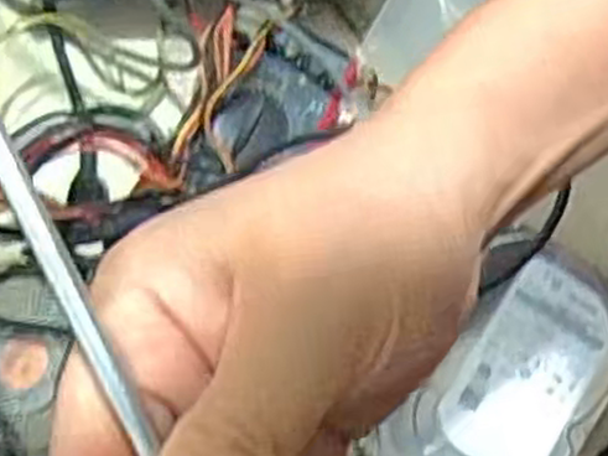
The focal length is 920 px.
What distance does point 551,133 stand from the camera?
24.1 centimetres

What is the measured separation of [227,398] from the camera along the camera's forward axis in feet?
0.592

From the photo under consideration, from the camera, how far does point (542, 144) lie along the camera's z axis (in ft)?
0.789

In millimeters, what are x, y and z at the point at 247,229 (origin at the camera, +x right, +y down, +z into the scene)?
(-11, 0, 194)

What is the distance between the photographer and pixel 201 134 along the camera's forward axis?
53.7cm

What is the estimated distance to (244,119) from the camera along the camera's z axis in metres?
0.542

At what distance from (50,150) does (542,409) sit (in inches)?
11.29

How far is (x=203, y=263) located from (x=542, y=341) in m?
0.330

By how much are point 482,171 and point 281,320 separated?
0.069 meters

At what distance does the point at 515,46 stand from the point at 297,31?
304 millimetres

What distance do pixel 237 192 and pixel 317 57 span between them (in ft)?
1.131

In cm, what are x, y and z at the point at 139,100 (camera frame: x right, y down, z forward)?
(-9.6, -7.6, 56.4)

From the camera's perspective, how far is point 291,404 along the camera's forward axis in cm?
18.3

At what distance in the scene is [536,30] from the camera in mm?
243

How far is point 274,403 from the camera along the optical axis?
7.15 inches

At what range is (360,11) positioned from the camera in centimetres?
56.7

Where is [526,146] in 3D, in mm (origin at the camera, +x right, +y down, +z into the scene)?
(59, -21, 237)
